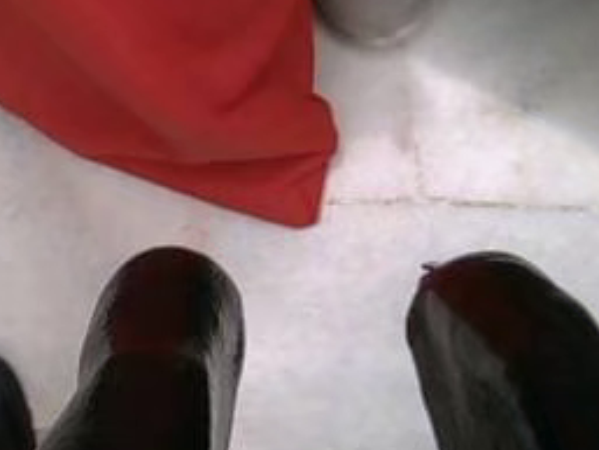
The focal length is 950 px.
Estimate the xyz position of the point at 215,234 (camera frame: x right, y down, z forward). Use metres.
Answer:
(-0.059, 0.007, 0.643)

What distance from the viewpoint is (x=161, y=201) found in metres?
0.650

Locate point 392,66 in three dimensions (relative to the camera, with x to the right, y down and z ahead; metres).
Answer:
(0.060, -0.104, 0.636)

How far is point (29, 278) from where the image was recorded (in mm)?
657

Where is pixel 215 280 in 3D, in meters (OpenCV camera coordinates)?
(-0.009, 0.006, 0.101)

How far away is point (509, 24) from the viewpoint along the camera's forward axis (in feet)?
2.065

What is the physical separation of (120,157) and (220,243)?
0.090 meters

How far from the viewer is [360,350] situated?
0.628 meters

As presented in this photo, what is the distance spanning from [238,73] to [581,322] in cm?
41.7

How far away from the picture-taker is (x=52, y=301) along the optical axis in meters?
0.654

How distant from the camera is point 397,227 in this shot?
629 mm

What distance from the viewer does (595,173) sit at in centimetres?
61.9

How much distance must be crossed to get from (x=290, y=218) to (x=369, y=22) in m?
0.137

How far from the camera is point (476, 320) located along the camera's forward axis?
0.296 ft

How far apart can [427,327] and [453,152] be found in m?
0.535

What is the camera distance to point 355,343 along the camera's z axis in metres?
0.629

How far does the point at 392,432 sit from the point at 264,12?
0.983ft
